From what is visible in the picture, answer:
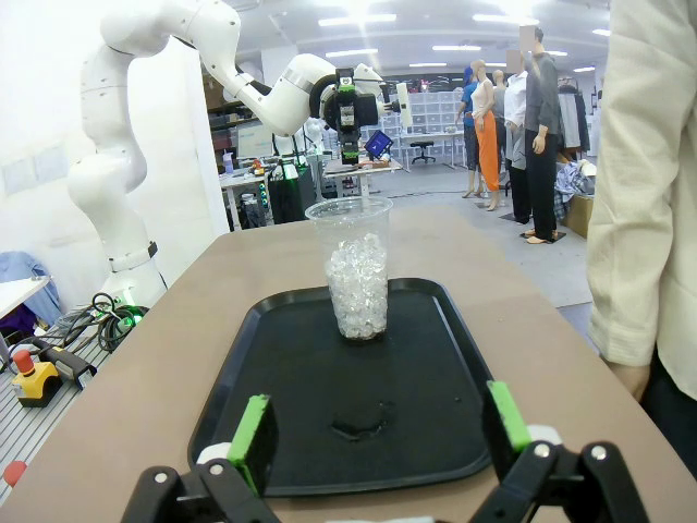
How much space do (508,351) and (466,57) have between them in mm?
5845

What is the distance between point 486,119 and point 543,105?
1110 mm

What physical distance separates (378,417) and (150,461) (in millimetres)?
197

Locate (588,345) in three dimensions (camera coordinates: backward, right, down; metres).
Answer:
(-0.335, 0.244, 0.071)

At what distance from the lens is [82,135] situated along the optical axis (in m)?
1.704

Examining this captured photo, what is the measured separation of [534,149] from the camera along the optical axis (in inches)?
109.84

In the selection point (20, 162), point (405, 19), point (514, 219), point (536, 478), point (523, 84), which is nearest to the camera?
point (536, 478)

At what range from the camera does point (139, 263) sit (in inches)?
31.52

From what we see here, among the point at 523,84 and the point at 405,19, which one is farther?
the point at 405,19

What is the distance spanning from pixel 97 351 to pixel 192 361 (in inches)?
16.98

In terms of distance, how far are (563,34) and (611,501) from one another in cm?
649.6

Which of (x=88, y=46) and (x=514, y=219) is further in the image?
(x=514, y=219)

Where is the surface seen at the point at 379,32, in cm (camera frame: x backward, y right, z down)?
(-478.9, 53.0, -334.5)

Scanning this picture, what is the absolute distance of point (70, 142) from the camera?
67.47 inches

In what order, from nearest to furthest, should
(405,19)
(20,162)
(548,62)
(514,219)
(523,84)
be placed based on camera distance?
(20,162) < (548,62) < (523,84) < (514,219) < (405,19)

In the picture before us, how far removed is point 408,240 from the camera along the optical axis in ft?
2.365

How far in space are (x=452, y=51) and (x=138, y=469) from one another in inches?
235.97

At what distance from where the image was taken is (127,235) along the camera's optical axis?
2.530ft

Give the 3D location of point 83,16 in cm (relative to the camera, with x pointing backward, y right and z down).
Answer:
(-145.2, -136.8, -136.3)

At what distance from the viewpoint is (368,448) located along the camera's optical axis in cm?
27.8

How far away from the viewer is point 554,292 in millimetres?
2214

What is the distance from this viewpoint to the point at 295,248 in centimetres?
76.6

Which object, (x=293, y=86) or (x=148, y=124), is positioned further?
(x=148, y=124)
